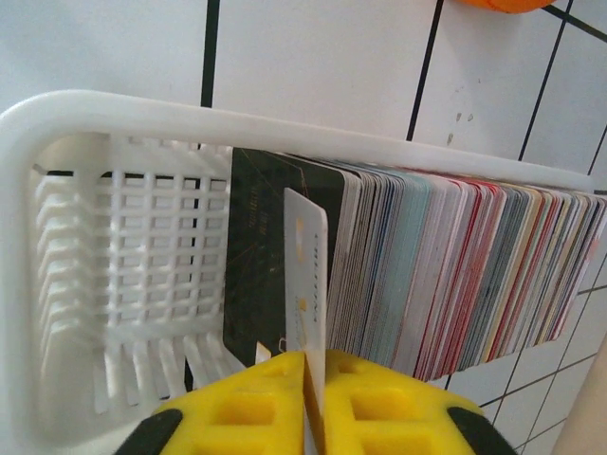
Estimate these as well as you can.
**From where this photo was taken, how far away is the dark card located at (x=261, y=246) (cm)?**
~11.9 cm.

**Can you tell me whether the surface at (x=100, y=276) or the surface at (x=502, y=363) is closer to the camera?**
The surface at (x=100, y=276).

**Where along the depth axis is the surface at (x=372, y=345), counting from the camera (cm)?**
~12.7 cm.

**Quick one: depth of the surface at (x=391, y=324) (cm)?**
~12.8 cm.

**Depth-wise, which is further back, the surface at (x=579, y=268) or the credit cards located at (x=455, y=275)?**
The surface at (x=579, y=268).

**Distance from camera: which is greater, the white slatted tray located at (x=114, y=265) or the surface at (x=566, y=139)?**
The surface at (x=566, y=139).

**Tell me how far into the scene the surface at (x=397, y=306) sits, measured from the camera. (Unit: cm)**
~12.7 cm.

